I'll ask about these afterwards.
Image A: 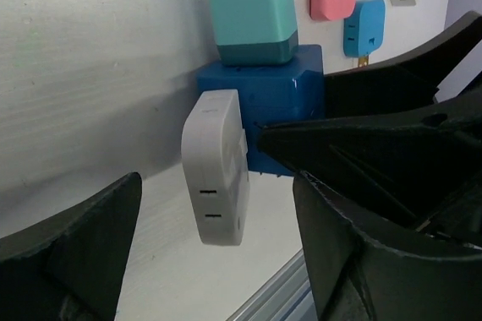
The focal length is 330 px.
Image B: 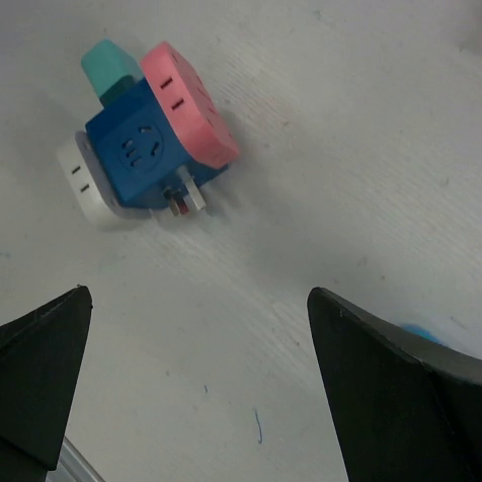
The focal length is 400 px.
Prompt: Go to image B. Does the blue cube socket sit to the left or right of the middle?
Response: Left.

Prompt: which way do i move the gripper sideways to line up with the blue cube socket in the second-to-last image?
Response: Right.

